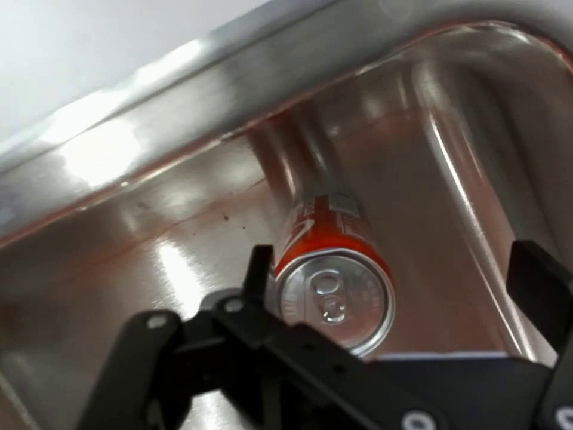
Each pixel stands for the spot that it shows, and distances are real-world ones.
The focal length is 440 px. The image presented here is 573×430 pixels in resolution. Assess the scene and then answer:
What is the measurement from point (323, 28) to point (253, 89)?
32 millimetres

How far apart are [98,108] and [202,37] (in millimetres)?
45

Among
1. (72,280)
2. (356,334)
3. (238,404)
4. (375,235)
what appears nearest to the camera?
(238,404)

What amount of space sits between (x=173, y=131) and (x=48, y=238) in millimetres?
163

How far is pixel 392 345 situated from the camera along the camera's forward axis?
285mm

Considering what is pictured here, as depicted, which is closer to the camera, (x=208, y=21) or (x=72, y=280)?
(x=208, y=21)

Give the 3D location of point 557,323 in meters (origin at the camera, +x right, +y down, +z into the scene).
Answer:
(0.081, 0.033, 0.127)

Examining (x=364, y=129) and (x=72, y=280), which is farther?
(x=72, y=280)

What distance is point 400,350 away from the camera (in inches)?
11.25

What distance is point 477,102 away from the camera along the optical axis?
224 mm

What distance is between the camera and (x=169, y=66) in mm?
159

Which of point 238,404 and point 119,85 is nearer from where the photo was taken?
point 238,404

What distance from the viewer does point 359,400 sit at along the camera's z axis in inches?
2.92

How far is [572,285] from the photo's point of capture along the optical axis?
0.401 feet

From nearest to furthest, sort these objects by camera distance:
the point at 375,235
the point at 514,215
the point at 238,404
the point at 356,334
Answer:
1. the point at 238,404
2. the point at 356,334
3. the point at 514,215
4. the point at 375,235

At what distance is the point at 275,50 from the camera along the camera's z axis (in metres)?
0.155

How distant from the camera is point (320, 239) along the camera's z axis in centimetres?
18.9

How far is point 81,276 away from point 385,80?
22.5 centimetres

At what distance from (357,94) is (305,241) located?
0.323 ft

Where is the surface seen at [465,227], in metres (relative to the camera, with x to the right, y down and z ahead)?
(0.107, 0.007, 0.256)

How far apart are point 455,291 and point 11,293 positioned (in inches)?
11.18

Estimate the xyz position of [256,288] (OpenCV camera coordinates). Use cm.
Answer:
(-0.8, 2.1, 12.8)

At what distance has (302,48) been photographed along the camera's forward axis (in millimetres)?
155
